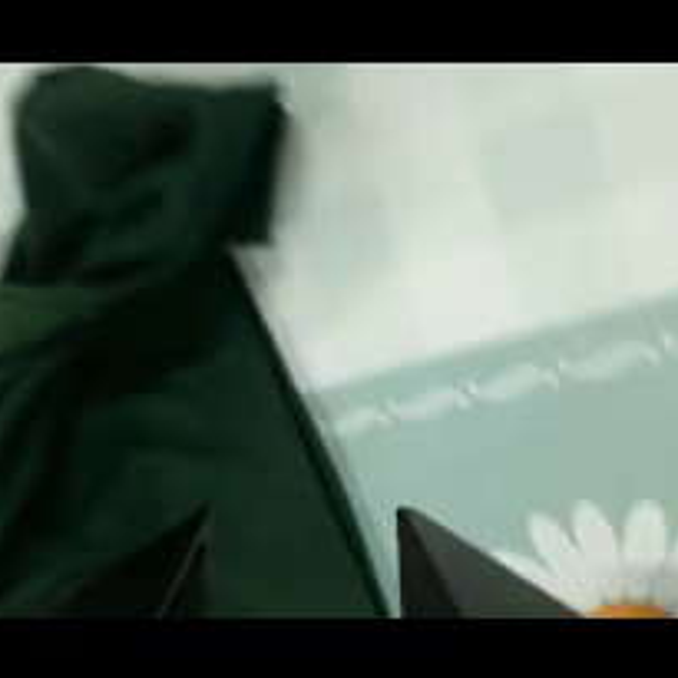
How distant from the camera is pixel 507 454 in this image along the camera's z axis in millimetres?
314

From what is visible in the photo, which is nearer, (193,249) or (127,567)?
(127,567)

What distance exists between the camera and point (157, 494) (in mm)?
380

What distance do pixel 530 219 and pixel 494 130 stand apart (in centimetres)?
3.7

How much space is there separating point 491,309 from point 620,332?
0.048 m

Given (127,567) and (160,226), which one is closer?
(127,567)

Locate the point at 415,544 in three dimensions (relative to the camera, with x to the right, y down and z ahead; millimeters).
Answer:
(18, 47, 174)

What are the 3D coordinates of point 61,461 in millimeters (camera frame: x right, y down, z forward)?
(-145, 64, 385)

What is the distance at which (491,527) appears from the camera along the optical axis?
324 mm

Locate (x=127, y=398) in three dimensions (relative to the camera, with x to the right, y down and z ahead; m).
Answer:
(-0.107, 0.030, 0.376)

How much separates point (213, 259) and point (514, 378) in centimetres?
14.3

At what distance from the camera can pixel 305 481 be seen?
0.354 m

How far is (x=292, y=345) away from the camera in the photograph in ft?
1.136

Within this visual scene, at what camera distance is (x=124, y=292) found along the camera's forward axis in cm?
33.8

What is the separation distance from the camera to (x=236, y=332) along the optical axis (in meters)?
0.355

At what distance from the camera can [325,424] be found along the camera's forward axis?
1.135ft

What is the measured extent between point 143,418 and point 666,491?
239 millimetres

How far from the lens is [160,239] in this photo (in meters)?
0.325

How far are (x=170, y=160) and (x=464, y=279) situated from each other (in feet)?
0.433

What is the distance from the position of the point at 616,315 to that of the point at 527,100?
3.39 inches
